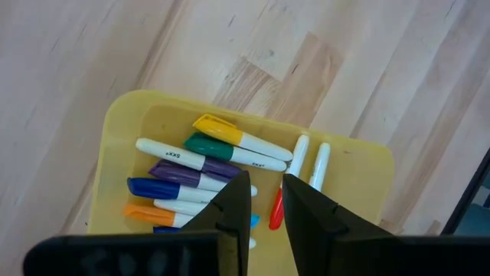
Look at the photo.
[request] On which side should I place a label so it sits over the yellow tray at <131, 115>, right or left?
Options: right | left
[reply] left
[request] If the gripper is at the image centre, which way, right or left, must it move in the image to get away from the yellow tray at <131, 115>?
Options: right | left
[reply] right
